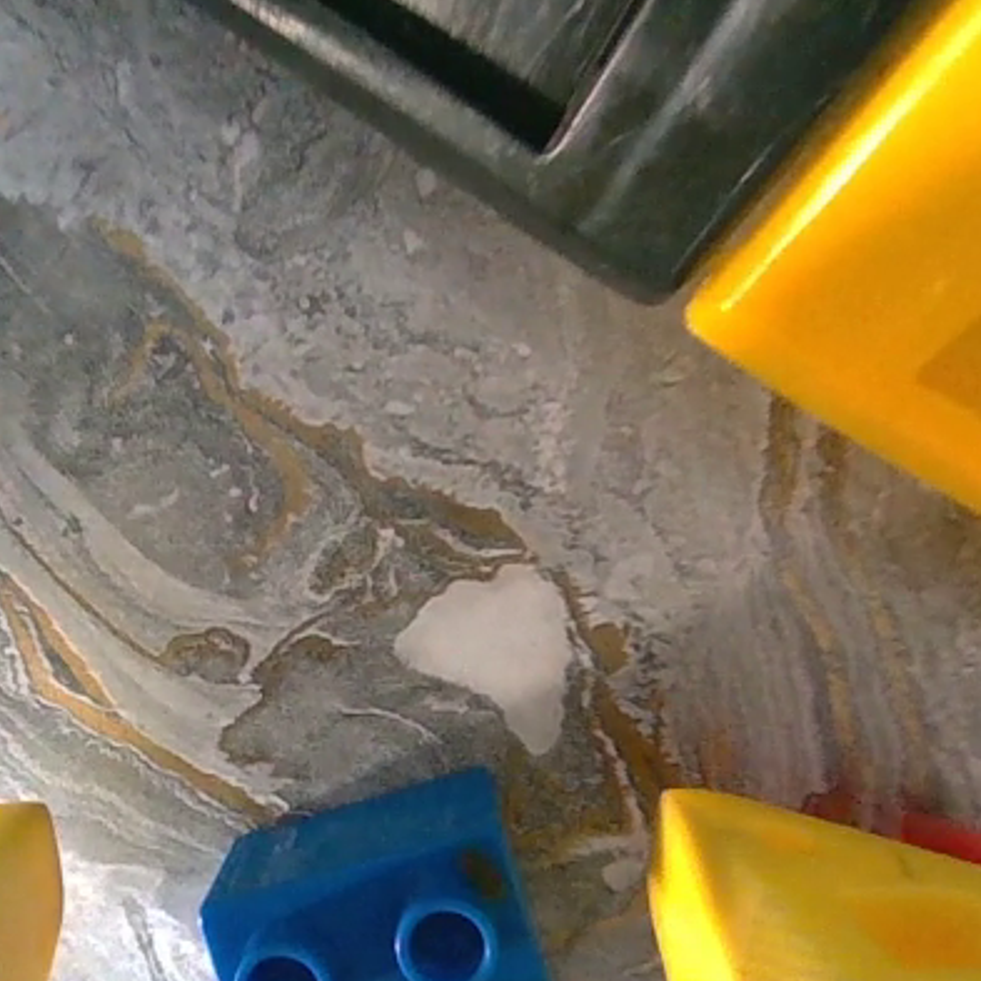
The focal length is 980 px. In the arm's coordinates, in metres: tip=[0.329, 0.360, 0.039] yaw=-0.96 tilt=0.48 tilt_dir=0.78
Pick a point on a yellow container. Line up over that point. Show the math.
Yellow container: pixel (932, 288)
Where the gripper would land: (361, 824)
Offset right in the picture ~ 0.044 m
Offset up in the picture ~ 0.046 m
Picture right, in the arm's axes = (cos(yaw), sin(yaw)) = (cos(-0.96), sin(-0.96)) = (0.574, -0.819)
Picture up, in the arm's axes = (-sin(yaw), cos(yaw)) = (0.819, 0.574)
Move = offset right * picture right + offset up * picture up = 0.044 * (0.574, -0.819) + 0.046 * (0.819, 0.574) = (0.063, -0.010) m
Goal = tip + move = (0.329, 0.360) + (0.063, -0.010) = (0.392, 0.350) m
Length of the move = sqrt(0.063**2 + (-0.010)**2) = 0.064 m
Lined up already (within 0.02 m)? 0.064 >= 0.02, so no
